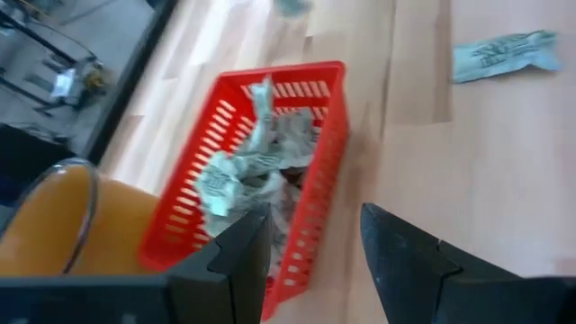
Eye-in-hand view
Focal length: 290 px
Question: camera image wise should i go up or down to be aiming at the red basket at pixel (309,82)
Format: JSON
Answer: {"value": "up"}

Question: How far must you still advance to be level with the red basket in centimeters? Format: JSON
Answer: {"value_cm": 11.1}

